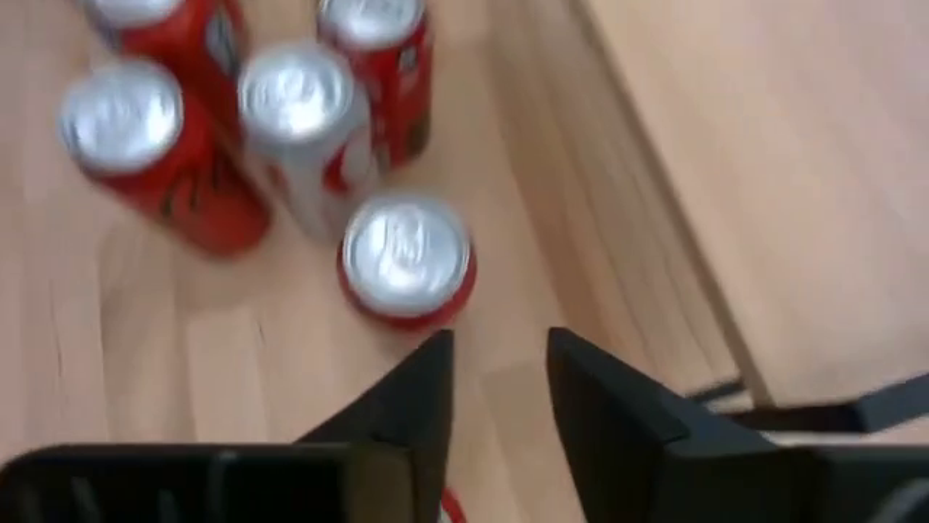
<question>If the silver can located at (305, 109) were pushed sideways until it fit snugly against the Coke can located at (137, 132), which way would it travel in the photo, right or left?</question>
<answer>left</answer>
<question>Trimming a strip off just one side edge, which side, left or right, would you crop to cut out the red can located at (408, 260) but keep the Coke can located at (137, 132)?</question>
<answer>right</answer>
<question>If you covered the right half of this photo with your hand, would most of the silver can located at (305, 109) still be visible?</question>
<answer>yes</answer>
